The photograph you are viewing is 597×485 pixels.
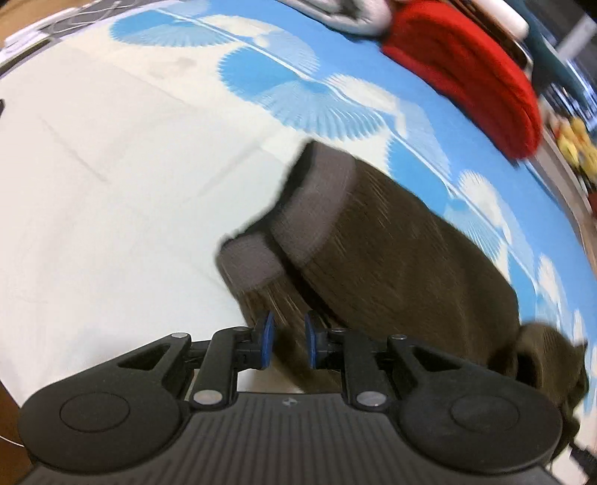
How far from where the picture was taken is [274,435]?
1.94 inches

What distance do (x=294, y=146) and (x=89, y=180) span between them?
0.241 m

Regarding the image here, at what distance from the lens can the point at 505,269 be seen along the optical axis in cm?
36.8

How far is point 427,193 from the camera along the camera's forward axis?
0.366m

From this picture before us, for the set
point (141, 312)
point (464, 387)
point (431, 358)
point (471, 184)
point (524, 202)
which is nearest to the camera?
point (464, 387)

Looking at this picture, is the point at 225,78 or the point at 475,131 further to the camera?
the point at 475,131

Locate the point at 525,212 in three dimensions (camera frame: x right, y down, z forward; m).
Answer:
(0.535, -0.087, 0.474)

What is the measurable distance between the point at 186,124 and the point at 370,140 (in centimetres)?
25.1

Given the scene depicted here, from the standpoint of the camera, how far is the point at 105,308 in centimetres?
19.8

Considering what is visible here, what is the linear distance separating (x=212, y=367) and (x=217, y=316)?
158 mm

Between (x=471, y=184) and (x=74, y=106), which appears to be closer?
(x=74, y=106)

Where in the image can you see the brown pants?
[410, 254]

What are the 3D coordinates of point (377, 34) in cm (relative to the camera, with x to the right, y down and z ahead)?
(23.4, -60.0, 57.8)

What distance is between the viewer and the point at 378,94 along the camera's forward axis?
1.437 feet

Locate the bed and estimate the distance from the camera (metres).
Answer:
[112,187], 0.238 metres

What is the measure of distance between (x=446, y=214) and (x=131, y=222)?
1.304 feet

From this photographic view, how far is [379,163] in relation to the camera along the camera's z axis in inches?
14.00

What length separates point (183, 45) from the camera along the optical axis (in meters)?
0.355

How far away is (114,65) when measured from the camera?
30.2cm
